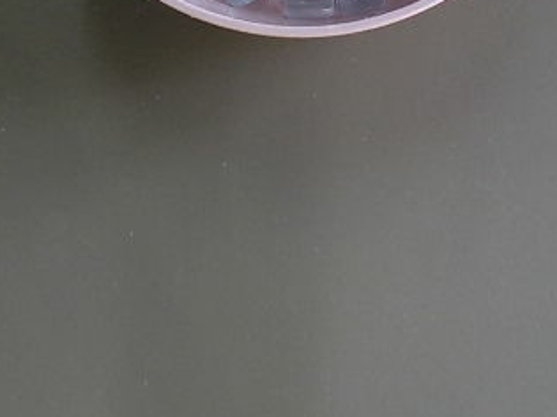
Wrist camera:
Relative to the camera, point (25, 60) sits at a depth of 38.7 centimeters.
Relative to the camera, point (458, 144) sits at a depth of 36.4 centimeters.
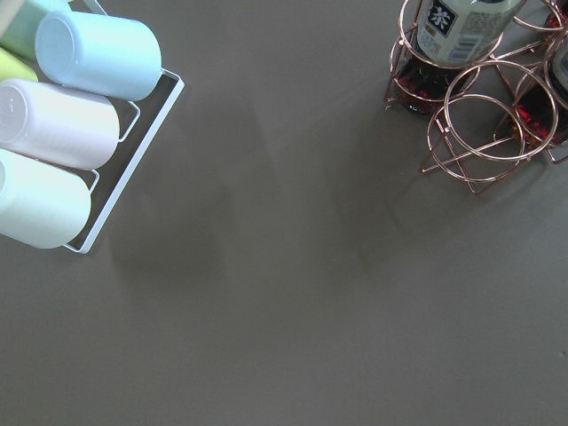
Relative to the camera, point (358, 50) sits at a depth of 45.1 centimeters.
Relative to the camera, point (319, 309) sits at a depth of 39.3 centimeters.
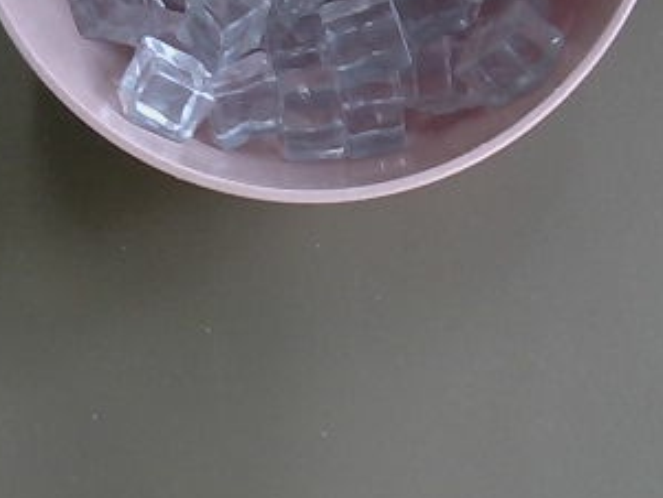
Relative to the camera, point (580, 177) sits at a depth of 37.5 centimeters.
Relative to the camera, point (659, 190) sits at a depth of 37.4 centimeters.
